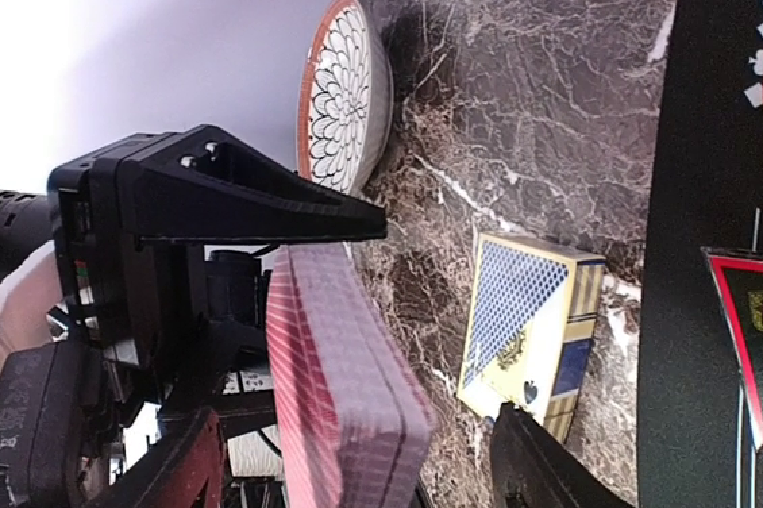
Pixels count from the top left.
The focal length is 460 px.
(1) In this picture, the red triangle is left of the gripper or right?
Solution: right
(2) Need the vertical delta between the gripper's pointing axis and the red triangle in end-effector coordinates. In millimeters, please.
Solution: up by 24
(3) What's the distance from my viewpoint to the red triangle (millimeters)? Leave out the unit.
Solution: 106
